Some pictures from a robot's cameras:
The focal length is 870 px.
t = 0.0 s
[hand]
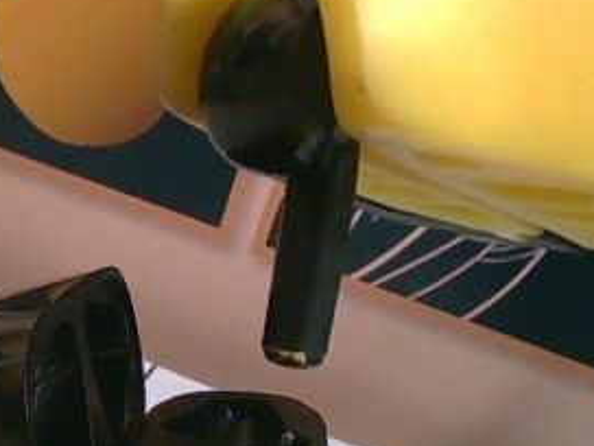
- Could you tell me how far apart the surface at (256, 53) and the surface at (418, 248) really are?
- 66.1 cm.
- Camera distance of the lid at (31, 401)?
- 6.4 cm.
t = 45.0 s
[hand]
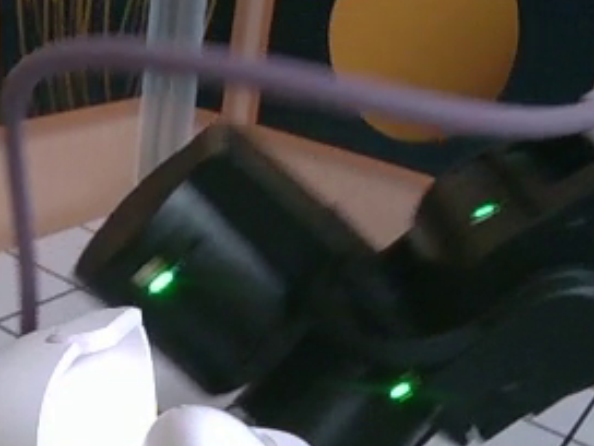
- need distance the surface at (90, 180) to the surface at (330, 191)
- 24.7 cm.
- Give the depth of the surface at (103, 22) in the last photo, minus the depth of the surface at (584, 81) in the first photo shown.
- 77.5 cm.
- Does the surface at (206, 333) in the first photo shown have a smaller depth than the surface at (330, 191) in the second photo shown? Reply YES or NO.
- YES.
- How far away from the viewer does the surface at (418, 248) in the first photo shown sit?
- 72.2 cm.
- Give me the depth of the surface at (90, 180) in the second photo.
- 89.2 cm.
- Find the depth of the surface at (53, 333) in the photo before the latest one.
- 7.2 cm.
